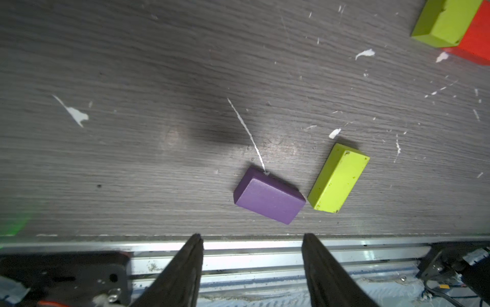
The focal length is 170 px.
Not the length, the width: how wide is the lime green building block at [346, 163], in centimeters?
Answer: Best guess: 3.2 centimeters.
